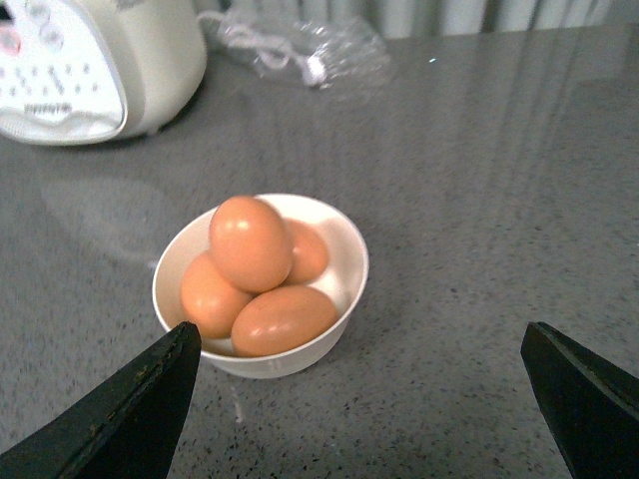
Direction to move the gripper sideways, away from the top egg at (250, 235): right.
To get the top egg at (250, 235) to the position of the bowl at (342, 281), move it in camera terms 4.7 cm right, 2.7 cm down and 5.2 cm forward.
